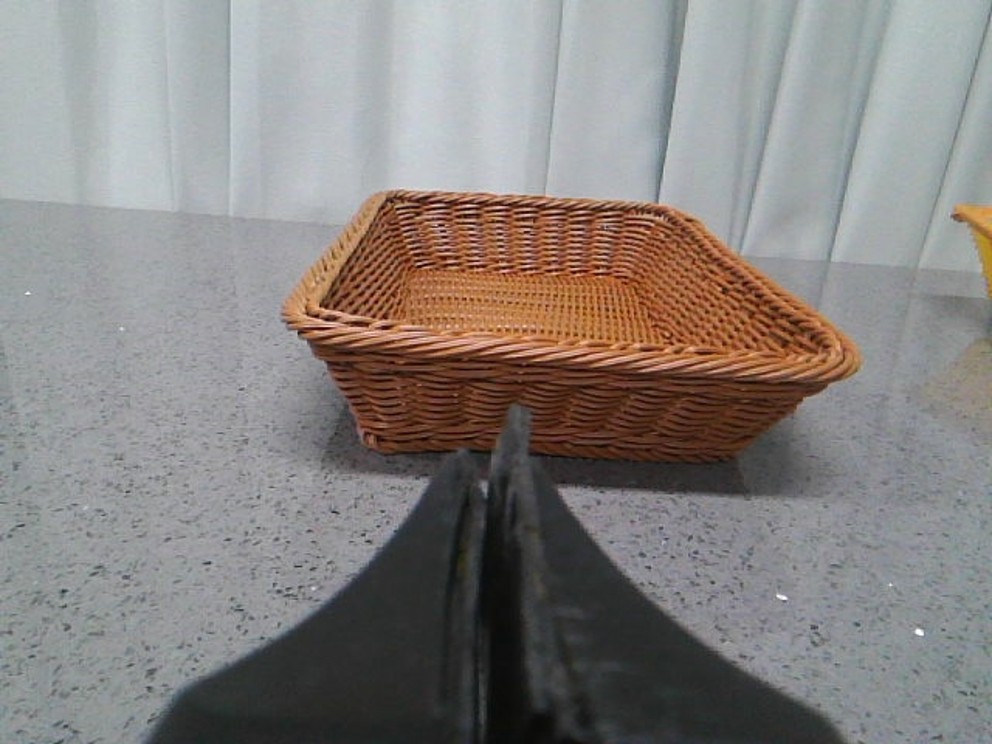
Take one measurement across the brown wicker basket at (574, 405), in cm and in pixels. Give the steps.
Real size ≈ 23.9 cm
Opposite edges: (284, 318), (845, 335)
Apparent size = sqrt((845 - 284)^2 + (335 - 318)^2) = 561 px
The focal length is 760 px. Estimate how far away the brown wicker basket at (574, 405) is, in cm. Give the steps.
Distance from the camera = focal length * real size / apparent size = 760 * 23.9 / 561 = 32.4 cm
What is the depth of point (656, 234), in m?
0.591
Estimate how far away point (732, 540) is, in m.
0.297
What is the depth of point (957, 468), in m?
0.370
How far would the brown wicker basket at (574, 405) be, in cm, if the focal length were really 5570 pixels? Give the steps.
Distance from the camera = focal length * real size / apparent size = 5570 * 23.9 / 561 = 237.3 cm
